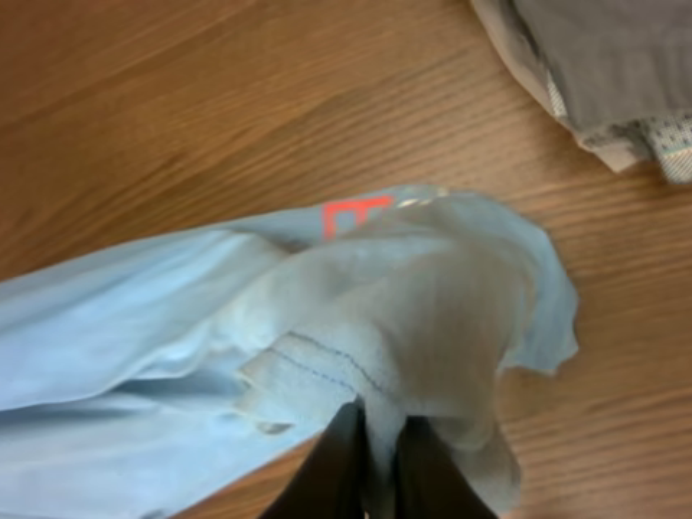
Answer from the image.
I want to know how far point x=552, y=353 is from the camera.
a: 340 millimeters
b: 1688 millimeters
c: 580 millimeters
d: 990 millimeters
a: 340 millimeters
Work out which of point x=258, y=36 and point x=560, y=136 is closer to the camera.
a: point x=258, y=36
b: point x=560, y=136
b: point x=560, y=136
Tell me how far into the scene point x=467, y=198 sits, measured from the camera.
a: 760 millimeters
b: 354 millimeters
b: 354 millimeters
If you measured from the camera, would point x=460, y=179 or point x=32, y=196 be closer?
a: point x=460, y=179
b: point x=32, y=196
a: point x=460, y=179
